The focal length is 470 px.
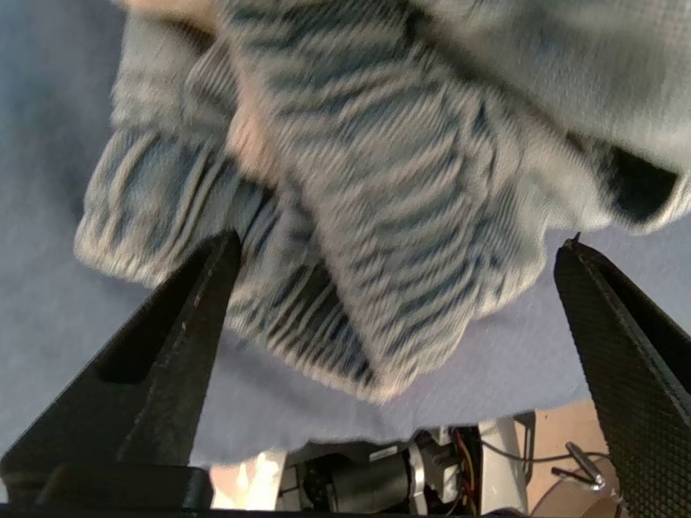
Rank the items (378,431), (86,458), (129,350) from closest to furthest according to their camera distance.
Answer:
(86,458) < (129,350) < (378,431)

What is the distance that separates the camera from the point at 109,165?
12.4 cm

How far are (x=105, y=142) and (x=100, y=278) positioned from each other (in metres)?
0.038

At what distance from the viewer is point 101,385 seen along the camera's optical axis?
77 mm

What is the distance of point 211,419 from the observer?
0.574ft

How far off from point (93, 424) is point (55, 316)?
0.078 metres

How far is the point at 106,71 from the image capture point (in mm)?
123

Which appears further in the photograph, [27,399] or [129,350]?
[27,399]

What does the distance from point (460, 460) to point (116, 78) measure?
0.745 metres

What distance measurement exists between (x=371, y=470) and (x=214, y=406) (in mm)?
547

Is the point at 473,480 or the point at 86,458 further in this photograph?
the point at 473,480

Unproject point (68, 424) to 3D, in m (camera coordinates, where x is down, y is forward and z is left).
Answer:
(0.025, 0.070, 0.041)

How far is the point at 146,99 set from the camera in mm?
122

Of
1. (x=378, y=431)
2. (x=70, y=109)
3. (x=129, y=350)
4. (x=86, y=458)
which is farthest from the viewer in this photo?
(x=378, y=431)

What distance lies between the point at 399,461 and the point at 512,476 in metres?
0.177

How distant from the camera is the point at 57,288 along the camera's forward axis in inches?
5.19

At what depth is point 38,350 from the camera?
137 mm

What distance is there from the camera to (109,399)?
0.075m

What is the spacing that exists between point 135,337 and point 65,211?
0.058 meters

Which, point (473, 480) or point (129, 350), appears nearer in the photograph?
point (129, 350)

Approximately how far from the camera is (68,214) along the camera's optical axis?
127mm

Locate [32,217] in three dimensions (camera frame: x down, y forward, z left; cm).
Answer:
(-1.1, 12.4, 8.2)

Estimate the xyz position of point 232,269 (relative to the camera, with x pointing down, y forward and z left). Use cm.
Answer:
(0.3, 12.3, 2.9)
